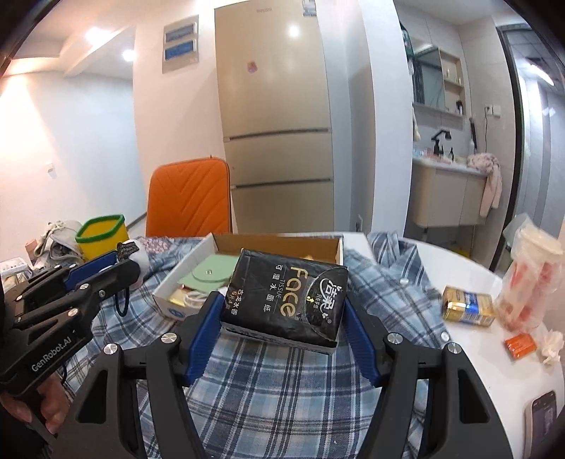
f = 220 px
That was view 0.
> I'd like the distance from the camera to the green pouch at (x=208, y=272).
30.7 cm.
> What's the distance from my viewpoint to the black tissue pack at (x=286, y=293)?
11.0 cm.
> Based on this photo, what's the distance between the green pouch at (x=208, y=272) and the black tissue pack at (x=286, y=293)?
22.7 cm.
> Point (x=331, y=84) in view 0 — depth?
121.8 cm.
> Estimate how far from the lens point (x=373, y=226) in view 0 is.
119.4 cm.
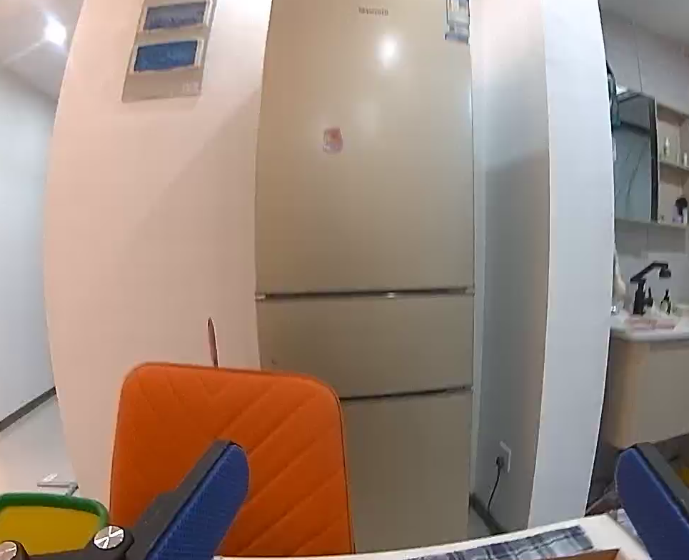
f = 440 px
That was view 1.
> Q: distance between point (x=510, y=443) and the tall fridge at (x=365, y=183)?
97.6 cm.
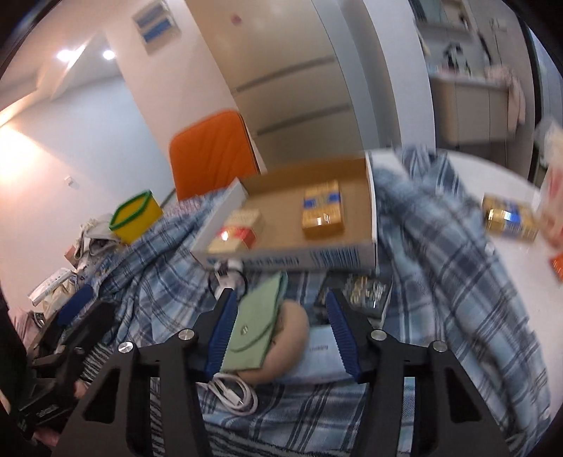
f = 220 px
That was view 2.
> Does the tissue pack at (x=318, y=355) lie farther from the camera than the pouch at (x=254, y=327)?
No.
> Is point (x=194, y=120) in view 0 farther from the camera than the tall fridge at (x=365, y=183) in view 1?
Yes.
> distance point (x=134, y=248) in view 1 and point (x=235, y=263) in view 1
38.7 cm.
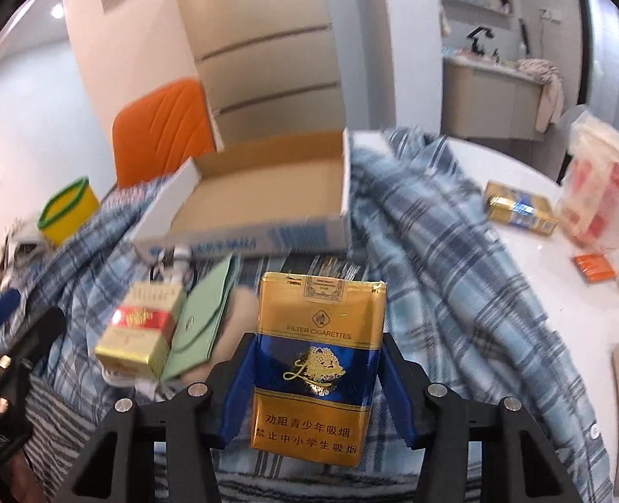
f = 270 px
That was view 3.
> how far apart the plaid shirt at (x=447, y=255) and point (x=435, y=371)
8.3 cm.
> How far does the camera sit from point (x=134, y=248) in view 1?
143.3 cm.
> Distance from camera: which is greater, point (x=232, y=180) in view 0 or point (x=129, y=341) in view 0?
Point (x=232, y=180) in view 0.
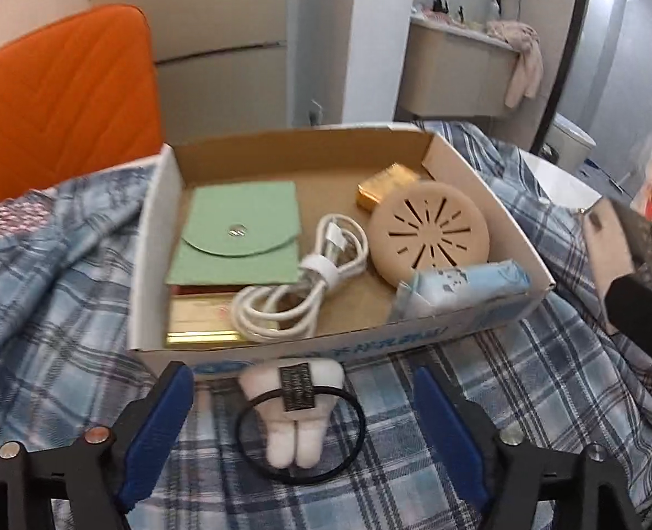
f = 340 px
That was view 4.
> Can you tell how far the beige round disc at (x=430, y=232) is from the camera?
21.3 cm.
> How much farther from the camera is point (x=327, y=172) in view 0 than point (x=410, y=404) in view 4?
82.7 cm.
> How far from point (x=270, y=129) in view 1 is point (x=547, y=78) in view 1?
79.8 cm.
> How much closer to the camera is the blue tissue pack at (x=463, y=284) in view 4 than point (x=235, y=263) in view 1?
130.3 cm.
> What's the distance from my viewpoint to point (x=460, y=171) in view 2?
26.1 cm.
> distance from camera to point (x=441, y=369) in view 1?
102.0 cm.
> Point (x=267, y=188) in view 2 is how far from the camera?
39.3 cm.
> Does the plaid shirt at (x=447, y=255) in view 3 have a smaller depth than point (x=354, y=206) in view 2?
Yes.
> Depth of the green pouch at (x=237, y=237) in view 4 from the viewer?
18.7 cm.
